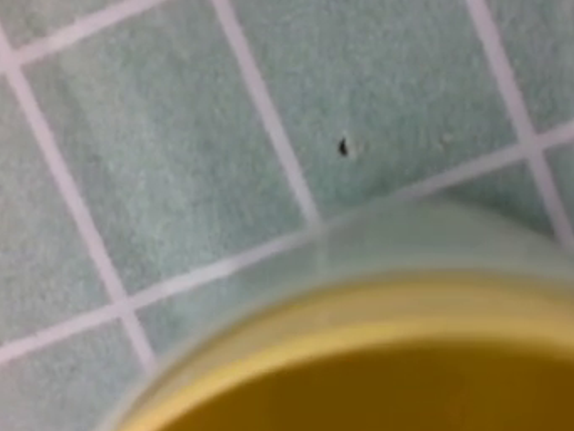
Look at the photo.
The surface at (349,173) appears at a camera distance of 0.189 metres.
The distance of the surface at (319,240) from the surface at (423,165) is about 0.024 metres.
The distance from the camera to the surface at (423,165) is 0.187 metres.
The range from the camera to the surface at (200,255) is 0.197 metres.
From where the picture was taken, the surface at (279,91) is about 0.188 metres away.
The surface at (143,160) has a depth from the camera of 0.194 metres.
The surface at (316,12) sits 0.184 metres from the camera.
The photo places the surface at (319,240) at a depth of 0.192 metres.
